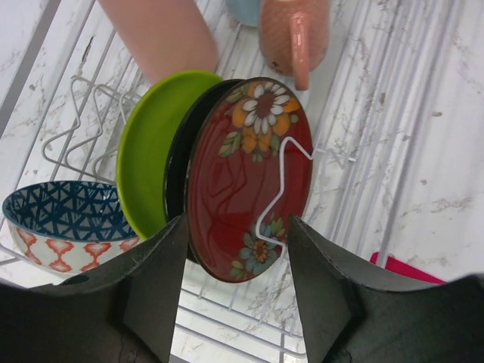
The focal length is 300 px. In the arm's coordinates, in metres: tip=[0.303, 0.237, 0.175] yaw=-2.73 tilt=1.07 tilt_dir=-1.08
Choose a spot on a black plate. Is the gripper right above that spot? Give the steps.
Black plate: at (185, 136)
Where the gripper would land: (254, 230)
Error right in the image ≈ -0.034 m
Error up in the image ≈ 0.053 m
Image right, in the arm's axes = (cos(yaw), sin(yaw)) = (cos(-2.73), sin(-2.73)) = (-0.916, -0.400)
Image up, in the arm's axes = (-sin(yaw), cos(yaw)) = (0.400, -0.916)
Move = error right · image right + error up · image up = -0.034 · (-0.916, -0.400) + 0.053 · (0.400, -0.916) = (0.052, -0.035) m
Target = tip + move = (0.303, 0.237) + (0.052, -0.035) = (0.355, 0.202) m
Distance to move = √(0.052² + (-0.035)²) = 0.063 m
Lined up (within 0.02 m)? 0.063 ≥ 0.02, so no
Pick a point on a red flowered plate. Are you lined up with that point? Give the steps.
Red flowered plate: at (232, 181)
Where the gripper would land: (254, 230)
Error right in the image ≈ -0.013 m
Error up in the image ≈ 0.035 m
Image right, in the arm's axes = (cos(yaw), sin(yaw)) = (cos(-2.73), sin(-2.73)) = (-0.916, -0.400)
Image up, in the arm's axes = (-sin(yaw), cos(yaw)) = (0.400, -0.916)
Move = error right · image right + error up · image up = -0.013 · (-0.916, -0.400) + 0.035 · (0.400, -0.916) = (0.026, -0.027) m
Target = tip + move = (0.303, 0.237) + (0.026, -0.027) = (0.329, 0.210) m
Distance to move = √(0.026² + (-0.027)²) = 0.037 m
Lined up (within 0.02 m)? 0.037 ≥ 0.02, so no
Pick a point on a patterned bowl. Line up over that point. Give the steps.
Patterned bowl: at (69, 226)
Where the gripper would land: (254, 230)
Error right in the image ≈ -0.177 m
Error up in the image ≈ 0.005 m
Image right, in the arm's axes = (cos(yaw), sin(yaw)) = (cos(-2.73), sin(-2.73)) = (-0.916, -0.400)
Image up, in the arm's axes = (-sin(yaw), cos(yaw)) = (0.400, -0.916)
Move = error right · image right + error up · image up = -0.177 · (-0.916, -0.400) + 0.005 · (0.400, -0.916) = (0.164, 0.066) m
Target = tip + move = (0.303, 0.237) + (0.164, 0.066) = (0.467, 0.303) m
Distance to move = √(0.164² + 0.066²) = 0.177 m
Already lined up (within 0.02 m)? 0.177 ≥ 0.02, so no
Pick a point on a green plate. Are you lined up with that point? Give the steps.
Green plate: at (156, 116)
Where the gripper would land: (254, 230)
Error right in the image ≈ -0.061 m
Error up in the image ≈ 0.076 m
Image right, in the arm's axes = (cos(yaw), sin(yaw)) = (cos(-2.73), sin(-2.73)) = (-0.916, -0.400)
Image up, in the arm's axes = (-sin(yaw), cos(yaw)) = (0.400, -0.916)
Move = error right · image right + error up · image up = -0.061 · (-0.916, -0.400) + 0.076 · (0.400, -0.916) = (0.086, -0.045) m
Target = tip + move = (0.303, 0.237) + (0.086, -0.045) = (0.389, 0.192) m
Distance to move = √(0.086² + (-0.045)²) = 0.097 m
Lined up (within 0.02 m)? 0.097 ≥ 0.02, so no
